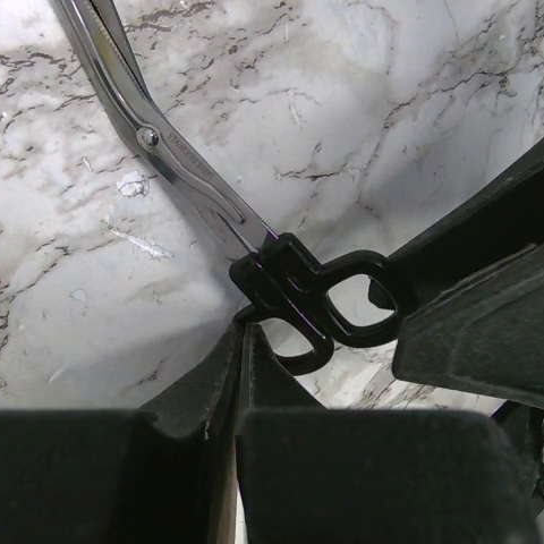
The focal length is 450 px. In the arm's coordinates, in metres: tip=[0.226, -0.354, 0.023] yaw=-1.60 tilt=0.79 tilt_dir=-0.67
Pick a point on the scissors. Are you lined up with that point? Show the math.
Scissors: at (286, 283)
Where the gripper would land if lowered vertically: (233, 325)
Gap right in the picture ≈ 0.004 m
Gap up in the picture ≈ 0.021 m
Picture right, in the arm's axes = (cos(yaw), sin(yaw)) = (cos(-1.60), sin(-1.60)) = (-0.029, -1.000)
Picture up, in the arm's axes = (-sin(yaw), cos(yaw)) = (1.000, -0.029)
Move = gap right × picture right + gap up × picture up = 0.004 × (-0.029, -1.000) + 0.021 × (1.000, -0.029) = (0.021, -0.005) m
Goal = tip + move = (0.226, -0.354) + (0.021, -0.005) = (0.247, -0.359) m
Length of the move = √(0.021² + (-0.005)²) = 0.022 m
Lined up (within 0.02 m)? 0.022 ≥ 0.02, so no
